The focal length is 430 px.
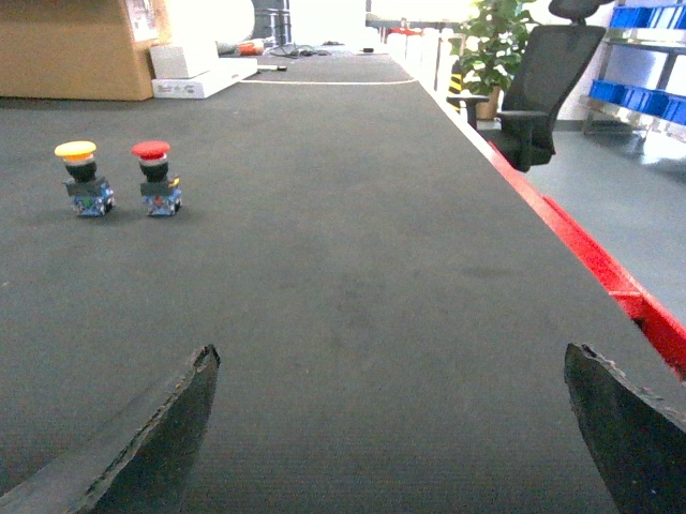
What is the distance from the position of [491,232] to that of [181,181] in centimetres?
41.8

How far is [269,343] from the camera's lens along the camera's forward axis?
12.44 inches

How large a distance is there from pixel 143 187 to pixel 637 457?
0.51 meters

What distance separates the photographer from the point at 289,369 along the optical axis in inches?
11.61

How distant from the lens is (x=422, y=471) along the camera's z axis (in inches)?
9.49

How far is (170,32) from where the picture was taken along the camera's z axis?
120.8cm

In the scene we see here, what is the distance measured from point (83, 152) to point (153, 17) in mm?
883

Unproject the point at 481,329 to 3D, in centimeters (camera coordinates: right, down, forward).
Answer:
(10.2, 4.8, 33.3)

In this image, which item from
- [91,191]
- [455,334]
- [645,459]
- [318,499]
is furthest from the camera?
[91,191]

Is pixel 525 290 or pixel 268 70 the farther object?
pixel 268 70

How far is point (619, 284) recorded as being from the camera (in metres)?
0.39

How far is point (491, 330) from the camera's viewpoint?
333 millimetres

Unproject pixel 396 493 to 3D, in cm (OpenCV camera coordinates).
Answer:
(2.5, 12.2, 23.2)

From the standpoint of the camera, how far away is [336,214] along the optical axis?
1.676 ft

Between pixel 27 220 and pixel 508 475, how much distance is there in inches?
21.44

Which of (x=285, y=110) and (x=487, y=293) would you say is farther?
(x=285, y=110)

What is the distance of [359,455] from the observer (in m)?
0.25
